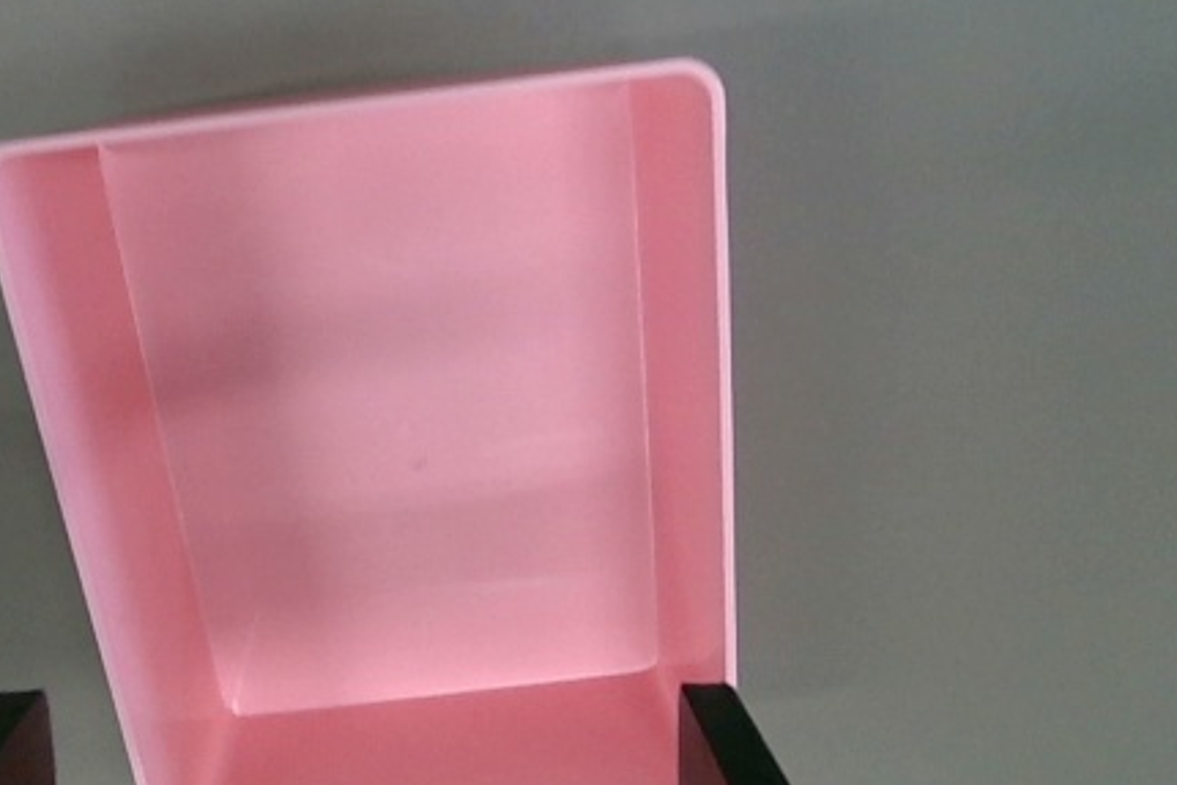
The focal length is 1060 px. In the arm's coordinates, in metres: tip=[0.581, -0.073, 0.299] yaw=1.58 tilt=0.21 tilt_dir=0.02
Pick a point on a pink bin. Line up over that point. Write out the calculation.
Pink bin: pixel (406, 452)
Going straight down, the gripper lands at: (400, 232)
Offset right in the image ≈ 0.000 m
Offset up in the image ≈ -0.103 m
Image right, in the arm's axes = (cos(yaw), sin(yaw)) = (cos(1.58), sin(1.58)) = (-0.009, 1.000)
Image up, in the arm's axes = (-sin(yaw), cos(yaw)) = (-1.000, -0.009)
Move = offset right * image right + offset up * image up = 0.000 * (-0.009, 1.000) + (-0.103) * (-1.000, -0.009) = (0.103, 0.001) m
Target = tip + move = (0.581, -0.073) + (0.103, 0.001) = (0.684, -0.072) m
Length of the move = sqrt(0.103^2 + 0.001^2) = 0.103 m
Lined up already (within 0.02 m)? 0.103 >= 0.02, so no
